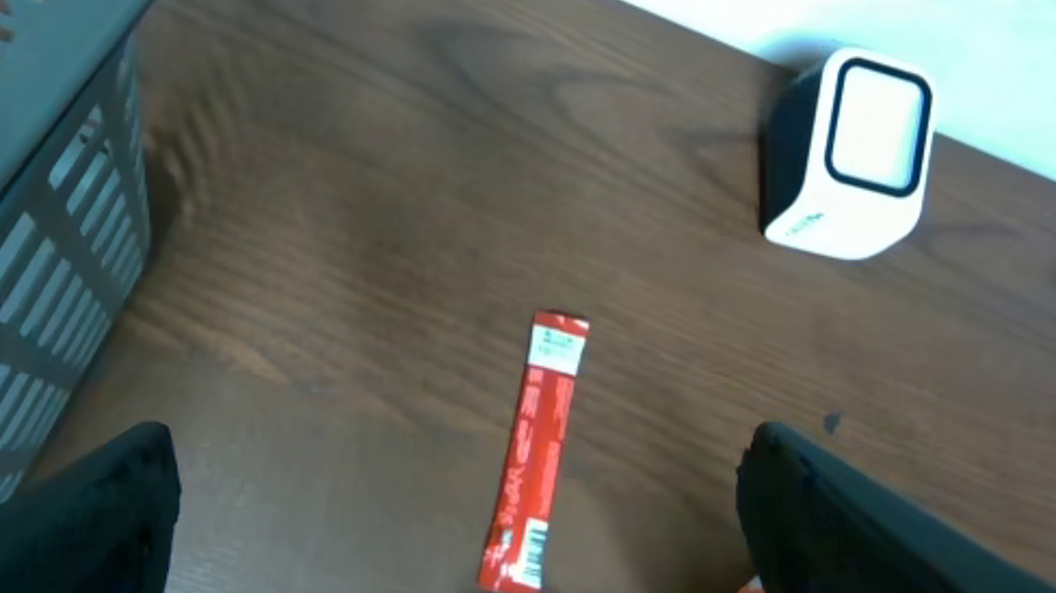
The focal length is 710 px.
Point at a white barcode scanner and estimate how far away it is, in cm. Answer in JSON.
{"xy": [849, 133], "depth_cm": 45.4}
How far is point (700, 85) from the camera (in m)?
0.54
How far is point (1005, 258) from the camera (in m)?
0.55
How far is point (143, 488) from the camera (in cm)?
8.5
